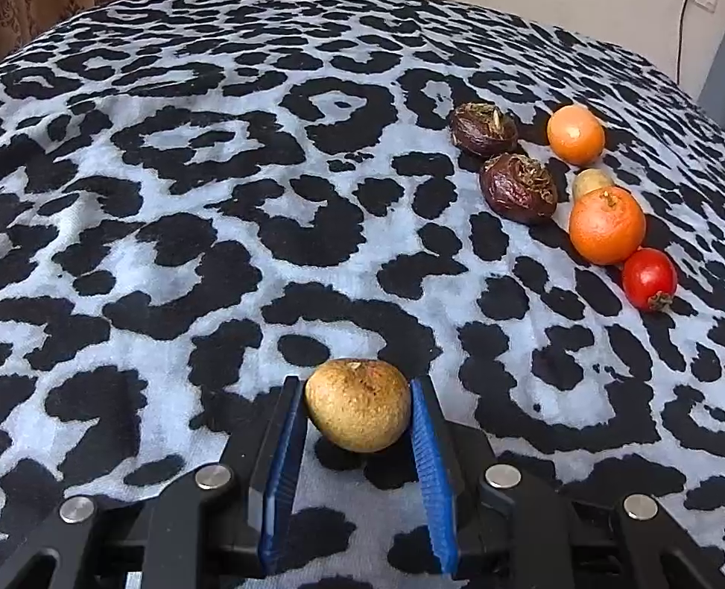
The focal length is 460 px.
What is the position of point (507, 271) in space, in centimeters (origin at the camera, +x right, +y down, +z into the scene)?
(6.2, -0.9, 19.0)

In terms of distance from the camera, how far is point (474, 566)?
0.068 metres

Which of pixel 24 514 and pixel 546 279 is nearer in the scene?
pixel 24 514

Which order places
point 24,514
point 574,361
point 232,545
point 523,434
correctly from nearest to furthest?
1. point 232,545
2. point 24,514
3. point 523,434
4. point 574,361

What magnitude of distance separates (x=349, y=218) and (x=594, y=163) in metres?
0.185

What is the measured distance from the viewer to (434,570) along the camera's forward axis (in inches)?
4.22

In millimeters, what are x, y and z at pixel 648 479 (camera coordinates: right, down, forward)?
(103, 68, 133)

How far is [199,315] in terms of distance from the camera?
0.151 m

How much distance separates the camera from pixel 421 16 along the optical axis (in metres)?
0.405

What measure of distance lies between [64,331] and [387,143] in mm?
183

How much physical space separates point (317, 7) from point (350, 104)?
208 mm

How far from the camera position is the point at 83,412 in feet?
0.388

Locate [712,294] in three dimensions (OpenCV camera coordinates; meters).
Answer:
(0.199, 0.003, 0.206)

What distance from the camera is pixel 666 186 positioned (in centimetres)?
27.0

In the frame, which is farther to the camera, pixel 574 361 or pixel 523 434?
pixel 574 361

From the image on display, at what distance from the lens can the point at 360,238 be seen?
7.43 inches

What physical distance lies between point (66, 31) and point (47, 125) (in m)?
0.185

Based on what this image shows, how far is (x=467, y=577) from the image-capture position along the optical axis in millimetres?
69

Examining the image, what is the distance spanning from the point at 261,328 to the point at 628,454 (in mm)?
139

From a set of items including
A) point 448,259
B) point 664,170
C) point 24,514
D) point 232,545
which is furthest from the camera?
point 664,170

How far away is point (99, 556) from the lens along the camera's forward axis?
0.198ft

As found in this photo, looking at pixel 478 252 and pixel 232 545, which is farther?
pixel 478 252

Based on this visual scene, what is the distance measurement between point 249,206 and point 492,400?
125mm
